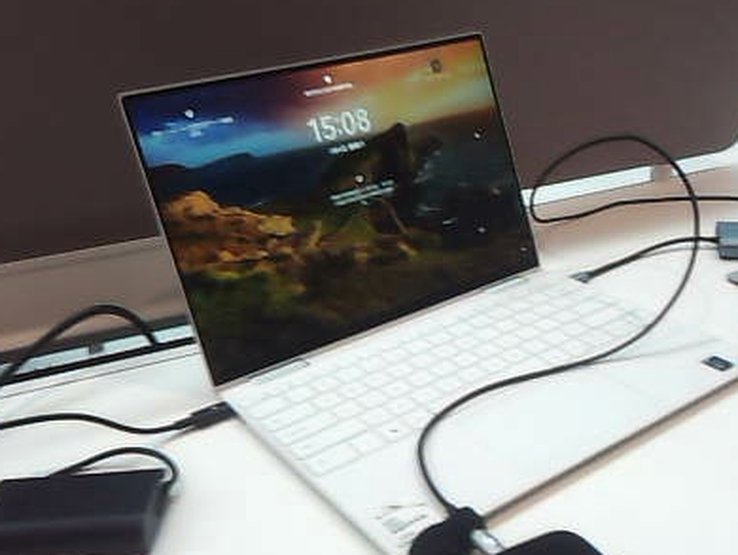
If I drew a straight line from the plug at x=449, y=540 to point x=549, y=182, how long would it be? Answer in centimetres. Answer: 52.5
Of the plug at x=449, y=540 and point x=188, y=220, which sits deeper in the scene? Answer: point x=188, y=220
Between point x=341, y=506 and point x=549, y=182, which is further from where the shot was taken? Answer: point x=549, y=182
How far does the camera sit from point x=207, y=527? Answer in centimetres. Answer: 45.3
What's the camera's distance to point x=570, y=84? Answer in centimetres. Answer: 81.9
